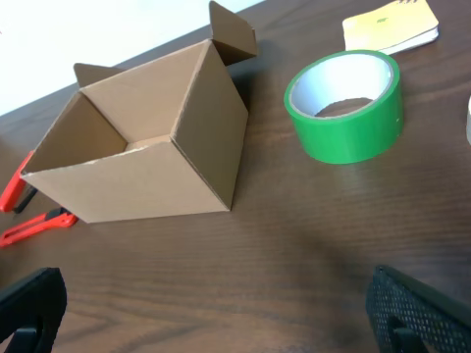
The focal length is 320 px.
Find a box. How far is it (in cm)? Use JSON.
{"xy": [135, 157], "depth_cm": 24.7}
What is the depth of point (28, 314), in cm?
7.9
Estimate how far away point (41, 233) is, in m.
0.415
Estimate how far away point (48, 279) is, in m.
0.088
